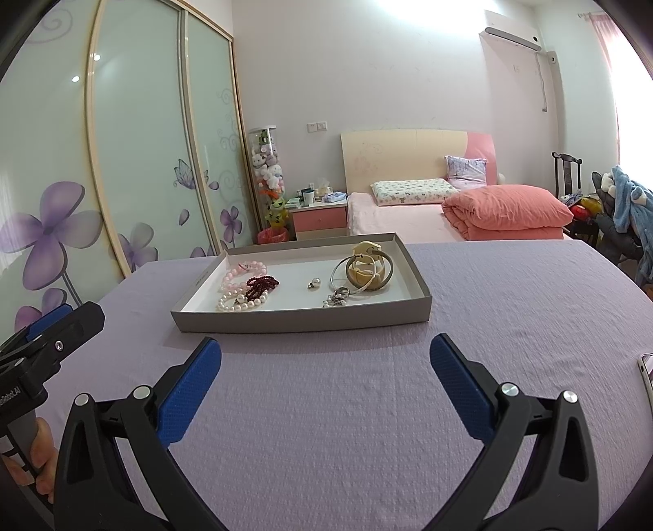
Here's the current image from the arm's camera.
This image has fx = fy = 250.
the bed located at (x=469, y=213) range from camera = 110 cm
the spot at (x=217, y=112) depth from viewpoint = 156 cm
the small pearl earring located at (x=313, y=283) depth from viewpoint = 37 cm
